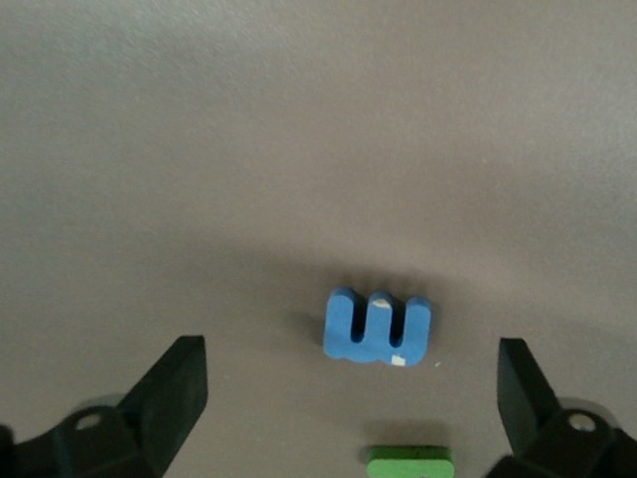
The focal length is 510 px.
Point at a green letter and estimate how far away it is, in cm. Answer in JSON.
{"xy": [409, 465], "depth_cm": 18.6}
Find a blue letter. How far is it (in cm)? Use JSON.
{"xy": [376, 328], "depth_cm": 17.9}
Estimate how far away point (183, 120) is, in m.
0.179
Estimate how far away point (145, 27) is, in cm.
17.5
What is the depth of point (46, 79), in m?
0.178
